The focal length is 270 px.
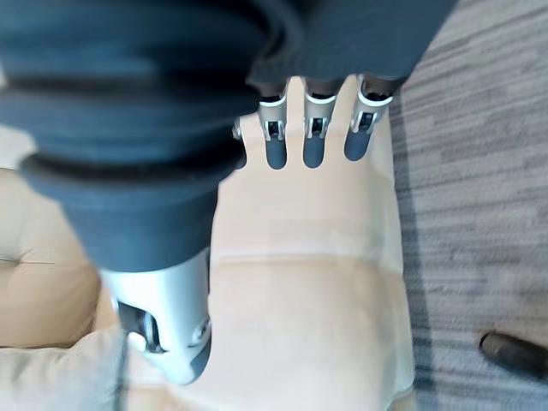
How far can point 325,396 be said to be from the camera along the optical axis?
273mm

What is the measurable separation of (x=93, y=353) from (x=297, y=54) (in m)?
0.535

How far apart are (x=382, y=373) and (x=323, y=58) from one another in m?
0.336

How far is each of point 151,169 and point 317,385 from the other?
0.977 feet

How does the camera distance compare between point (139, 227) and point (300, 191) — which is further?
point (300, 191)

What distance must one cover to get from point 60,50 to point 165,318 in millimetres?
60

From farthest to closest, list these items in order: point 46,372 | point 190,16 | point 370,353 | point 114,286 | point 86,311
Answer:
point 86,311, point 46,372, point 370,353, point 114,286, point 190,16

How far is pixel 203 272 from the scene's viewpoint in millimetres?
73

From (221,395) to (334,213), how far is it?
0.253m

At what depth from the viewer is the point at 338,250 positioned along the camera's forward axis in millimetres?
322

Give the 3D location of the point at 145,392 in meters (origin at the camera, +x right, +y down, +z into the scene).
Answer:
(-0.171, 0.254, 0.397)

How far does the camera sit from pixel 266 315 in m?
0.313

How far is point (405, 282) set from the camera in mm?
599

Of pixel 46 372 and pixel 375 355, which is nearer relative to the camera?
pixel 375 355

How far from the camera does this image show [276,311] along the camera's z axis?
1.014 feet

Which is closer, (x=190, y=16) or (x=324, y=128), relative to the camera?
(x=190, y=16)

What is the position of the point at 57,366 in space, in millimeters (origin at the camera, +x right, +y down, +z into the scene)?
(-309, 223, 406)

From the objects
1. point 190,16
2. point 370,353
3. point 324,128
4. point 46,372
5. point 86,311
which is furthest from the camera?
point 86,311

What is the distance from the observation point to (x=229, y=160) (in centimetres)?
6.2

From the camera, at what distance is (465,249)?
557 mm

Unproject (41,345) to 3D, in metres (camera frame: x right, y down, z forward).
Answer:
(-0.432, 0.247, 0.527)

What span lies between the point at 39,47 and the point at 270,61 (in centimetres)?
4.3

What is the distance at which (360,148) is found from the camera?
0.165m
